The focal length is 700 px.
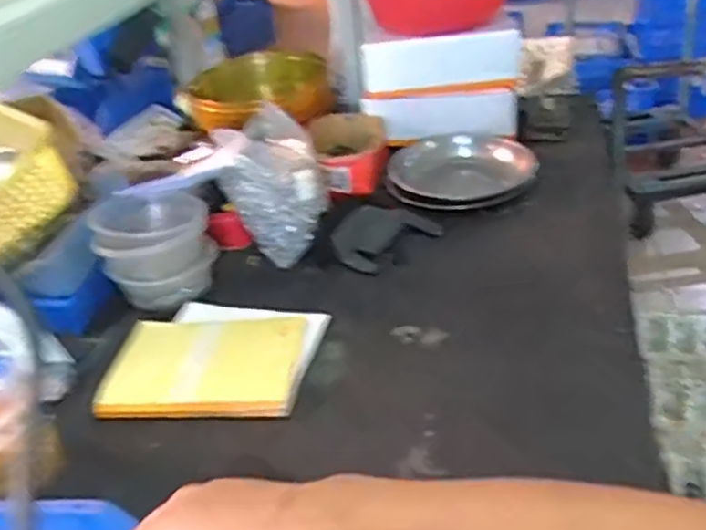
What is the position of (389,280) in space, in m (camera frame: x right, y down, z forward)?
(0.045, 0.019, 0.855)

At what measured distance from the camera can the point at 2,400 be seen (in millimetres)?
633

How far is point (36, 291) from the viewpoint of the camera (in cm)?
81.3

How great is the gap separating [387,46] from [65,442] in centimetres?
69.9

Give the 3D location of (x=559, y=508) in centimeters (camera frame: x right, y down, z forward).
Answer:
(10.6, 12.5, 35.8)

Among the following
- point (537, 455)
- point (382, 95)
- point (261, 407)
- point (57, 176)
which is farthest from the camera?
point (382, 95)

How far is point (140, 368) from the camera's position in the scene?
30.80 inches

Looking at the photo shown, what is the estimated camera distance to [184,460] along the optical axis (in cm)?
68.4

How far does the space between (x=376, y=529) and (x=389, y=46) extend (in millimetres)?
824

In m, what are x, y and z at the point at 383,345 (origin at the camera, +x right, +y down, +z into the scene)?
(0.033, 0.086, 0.745)

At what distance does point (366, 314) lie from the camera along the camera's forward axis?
791 millimetres

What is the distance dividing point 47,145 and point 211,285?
250 mm

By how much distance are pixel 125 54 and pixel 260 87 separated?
0.229 metres

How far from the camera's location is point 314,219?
36.47 inches

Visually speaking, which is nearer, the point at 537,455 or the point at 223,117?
the point at 537,455

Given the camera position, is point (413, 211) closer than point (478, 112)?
Yes

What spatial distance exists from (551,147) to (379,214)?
31.4cm

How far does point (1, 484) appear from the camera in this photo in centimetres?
62.7

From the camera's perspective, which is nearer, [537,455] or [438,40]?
[537,455]

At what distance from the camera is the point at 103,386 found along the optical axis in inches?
30.03

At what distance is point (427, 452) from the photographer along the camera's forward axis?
646 millimetres

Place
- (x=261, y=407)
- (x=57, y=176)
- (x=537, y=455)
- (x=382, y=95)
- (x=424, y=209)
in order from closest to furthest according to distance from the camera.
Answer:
(x=537, y=455) < (x=261, y=407) < (x=57, y=176) < (x=424, y=209) < (x=382, y=95)

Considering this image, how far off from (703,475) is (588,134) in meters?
0.537
